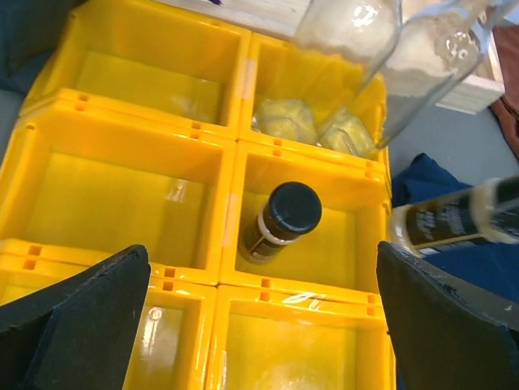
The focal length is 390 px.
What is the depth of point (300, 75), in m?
0.322
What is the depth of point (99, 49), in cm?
39.9
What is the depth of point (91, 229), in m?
0.340
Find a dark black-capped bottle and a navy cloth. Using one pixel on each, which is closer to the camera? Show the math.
Dark black-capped bottle: at (290, 216), depth ≈ 28.2 cm
Navy cloth: at (498, 267), depth ≈ 41.3 cm
Comparison: 28.2 < 41.3
Answer: dark black-capped bottle
